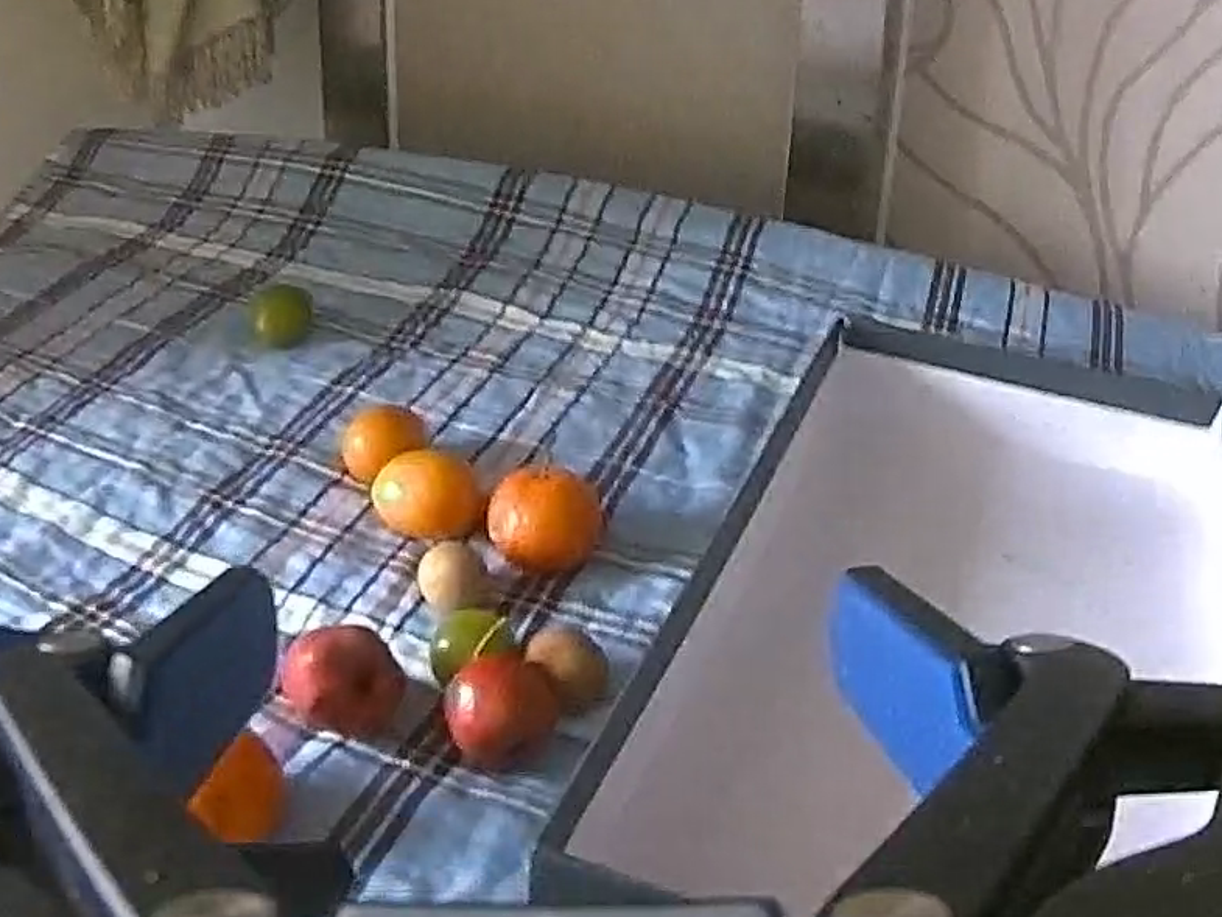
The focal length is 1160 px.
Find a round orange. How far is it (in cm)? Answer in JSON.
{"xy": [540, 517], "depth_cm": 37.7}
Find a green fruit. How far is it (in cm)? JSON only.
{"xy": [472, 629], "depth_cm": 33.1}
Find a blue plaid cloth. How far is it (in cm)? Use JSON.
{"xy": [56, 425], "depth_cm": 45.4}
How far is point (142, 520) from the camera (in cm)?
40.1
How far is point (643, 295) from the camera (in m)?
0.565
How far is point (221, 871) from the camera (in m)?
0.060
